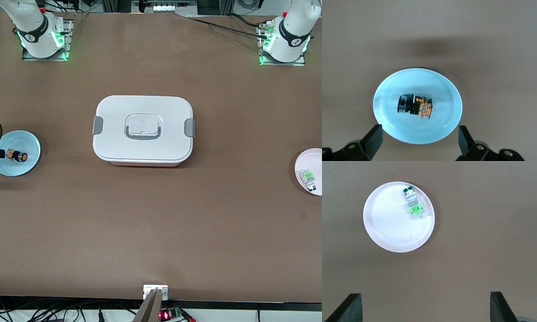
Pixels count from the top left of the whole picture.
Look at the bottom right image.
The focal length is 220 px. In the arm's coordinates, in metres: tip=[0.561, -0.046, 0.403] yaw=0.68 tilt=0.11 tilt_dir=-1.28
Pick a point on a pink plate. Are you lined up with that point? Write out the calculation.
Pink plate: at (386, 232)
Spot straight below the gripper: (444, 208)
Gap right in the picture: about -0.154 m
Gap up in the picture: about -0.062 m
Picture right, in the arm's axes = (cos(yaw), sin(yaw)) = (cos(0.68), sin(0.68)) = (0.778, 0.629)
Picture up, in the arm's axes = (-sin(yaw), cos(yaw)) = (-0.629, 0.778)
Move = gap right * picture right + gap up * picture up = -0.154 * (0.778, 0.629) + (-0.062) * (-0.629, 0.778) = (-0.081, -0.145) m
Goal = tip + move = (0.561, -0.046) + (-0.081, -0.145) = (0.480, -0.191) m
Length of the move = sqrt((-0.081)^2 + (-0.145)^2) = 0.166 m
Lined up (within 0.02 m)? 0.166 >= 0.02, so no
